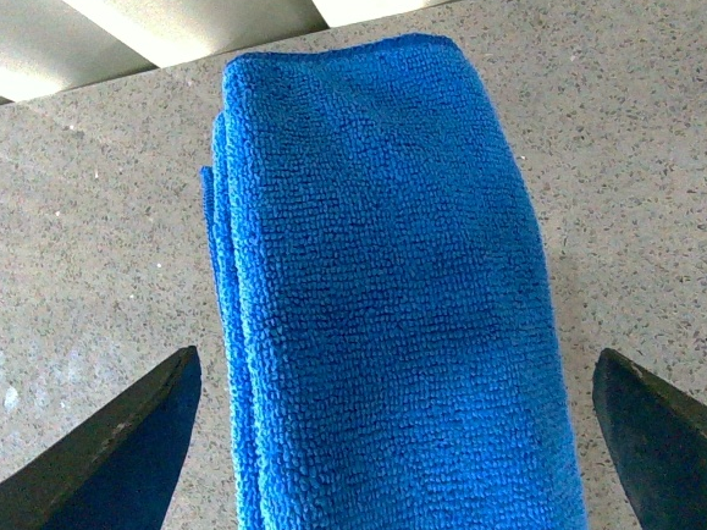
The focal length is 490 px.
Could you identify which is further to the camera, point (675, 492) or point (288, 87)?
point (288, 87)

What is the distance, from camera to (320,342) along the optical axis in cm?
11.6

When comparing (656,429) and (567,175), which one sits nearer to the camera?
(656,429)

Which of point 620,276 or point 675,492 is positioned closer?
point 675,492

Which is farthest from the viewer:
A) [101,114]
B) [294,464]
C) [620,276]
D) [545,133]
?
[101,114]

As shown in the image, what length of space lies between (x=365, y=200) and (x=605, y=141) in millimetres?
182

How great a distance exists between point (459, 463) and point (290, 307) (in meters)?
0.056

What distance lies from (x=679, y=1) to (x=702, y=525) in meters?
0.274

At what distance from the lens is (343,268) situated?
4.83 inches

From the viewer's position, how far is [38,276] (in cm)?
36.6

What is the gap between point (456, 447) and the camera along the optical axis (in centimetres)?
11.9

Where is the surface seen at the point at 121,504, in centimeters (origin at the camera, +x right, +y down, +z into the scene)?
(-3.5, 3.6, 7.2)

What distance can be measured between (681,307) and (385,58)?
0.183m

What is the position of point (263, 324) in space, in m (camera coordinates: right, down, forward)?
(-0.022, 0.014, 0.116)

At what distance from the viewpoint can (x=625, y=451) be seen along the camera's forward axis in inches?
3.58

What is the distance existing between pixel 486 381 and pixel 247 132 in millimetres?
90

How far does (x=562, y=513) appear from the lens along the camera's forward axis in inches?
4.76

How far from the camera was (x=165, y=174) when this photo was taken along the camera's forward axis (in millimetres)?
339

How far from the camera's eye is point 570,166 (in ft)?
0.839

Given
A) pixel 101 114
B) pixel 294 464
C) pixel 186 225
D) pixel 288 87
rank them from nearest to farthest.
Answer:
pixel 294 464 → pixel 288 87 → pixel 186 225 → pixel 101 114

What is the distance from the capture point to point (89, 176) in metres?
0.364

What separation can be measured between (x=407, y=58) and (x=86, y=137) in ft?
1.022

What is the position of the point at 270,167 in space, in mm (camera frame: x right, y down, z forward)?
(-22, -25, 127)
